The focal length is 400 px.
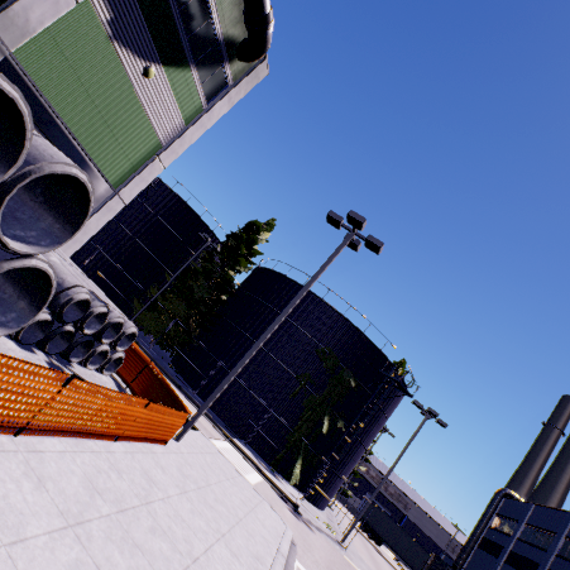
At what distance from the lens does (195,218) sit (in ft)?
132

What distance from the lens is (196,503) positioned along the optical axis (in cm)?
1010

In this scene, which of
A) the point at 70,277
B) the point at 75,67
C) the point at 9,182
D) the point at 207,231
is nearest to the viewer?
the point at 9,182

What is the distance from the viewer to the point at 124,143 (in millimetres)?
15397

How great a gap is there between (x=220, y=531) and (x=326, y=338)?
934 inches

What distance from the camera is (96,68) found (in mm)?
12468

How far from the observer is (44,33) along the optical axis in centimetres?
1051

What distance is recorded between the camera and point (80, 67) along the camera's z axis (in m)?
12.0

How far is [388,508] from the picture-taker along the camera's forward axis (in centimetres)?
8073

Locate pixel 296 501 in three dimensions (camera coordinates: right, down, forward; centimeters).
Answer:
(47, 1261, 2580)

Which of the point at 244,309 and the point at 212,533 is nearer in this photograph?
the point at 212,533

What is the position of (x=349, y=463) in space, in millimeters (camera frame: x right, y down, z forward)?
(4910, 14062, 35170)

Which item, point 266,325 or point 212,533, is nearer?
point 212,533

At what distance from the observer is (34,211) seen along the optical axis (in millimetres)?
8168

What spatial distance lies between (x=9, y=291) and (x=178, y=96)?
443 inches

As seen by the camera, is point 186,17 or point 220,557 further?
point 186,17

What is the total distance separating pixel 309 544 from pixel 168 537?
14.3 m

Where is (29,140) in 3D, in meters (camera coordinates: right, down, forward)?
(-4.21, -2.38, 6.03)

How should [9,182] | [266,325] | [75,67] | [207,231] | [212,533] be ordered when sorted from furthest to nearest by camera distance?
[207,231], [266,325], [75,67], [212,533], [9,182]

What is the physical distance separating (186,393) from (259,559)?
56.6ft

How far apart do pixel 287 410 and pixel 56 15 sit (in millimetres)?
28035

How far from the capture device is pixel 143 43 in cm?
1329

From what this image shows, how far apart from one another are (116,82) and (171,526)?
44.7 ft
